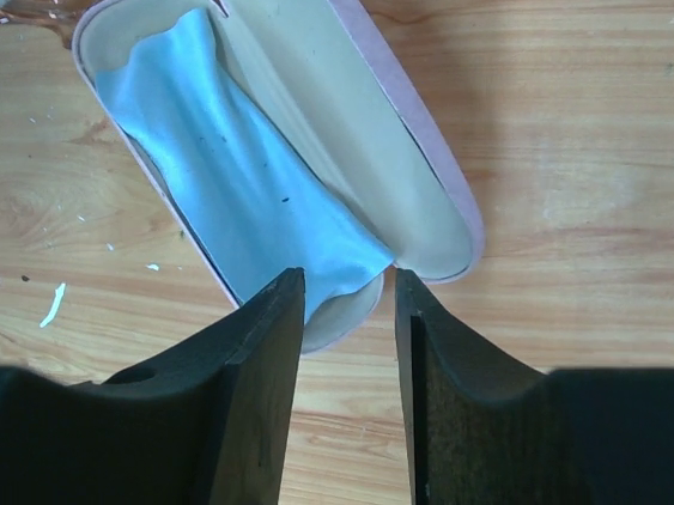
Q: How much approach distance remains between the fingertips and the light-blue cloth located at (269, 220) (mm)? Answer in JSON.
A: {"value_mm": 54}
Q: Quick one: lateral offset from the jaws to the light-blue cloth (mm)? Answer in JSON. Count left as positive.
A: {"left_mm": 35}
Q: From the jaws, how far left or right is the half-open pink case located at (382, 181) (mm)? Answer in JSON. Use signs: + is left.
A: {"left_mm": -11}
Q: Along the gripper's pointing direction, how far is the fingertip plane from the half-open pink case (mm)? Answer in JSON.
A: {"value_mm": 57}
